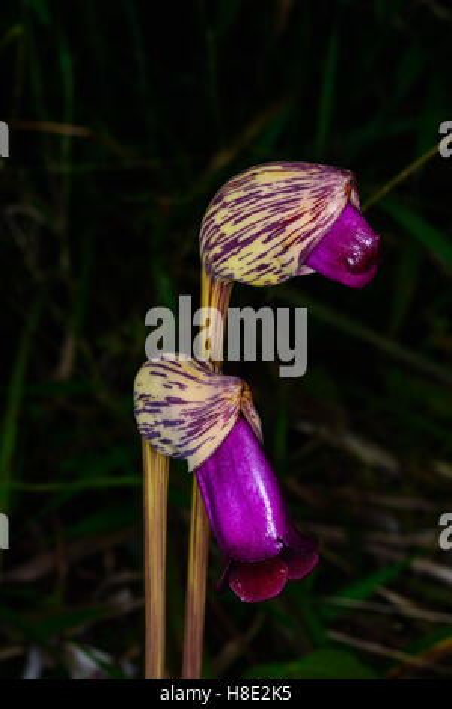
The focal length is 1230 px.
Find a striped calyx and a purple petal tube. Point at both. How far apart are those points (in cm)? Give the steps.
Striped calyx: at (273, 220), depth ≈ 16.5 cm
Purple petal tube: at (252, 519), depth ≈ 16.8 cm
Offset across the image ≈ 4.1 cm
Depth offset = 16.8 - 16.5 = 0.3 cm
Straight-line distance = √(offset across the image² + depth offset²) = √(4.1² + 0.3²) = 4.1 cm
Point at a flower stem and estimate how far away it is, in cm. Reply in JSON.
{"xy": [198, 509], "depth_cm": 18.2}
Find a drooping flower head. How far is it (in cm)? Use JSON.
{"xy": [225, 471], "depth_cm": 17.1}
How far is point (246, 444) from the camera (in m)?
0.171
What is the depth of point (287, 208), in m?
0.165
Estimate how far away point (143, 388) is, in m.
0.172
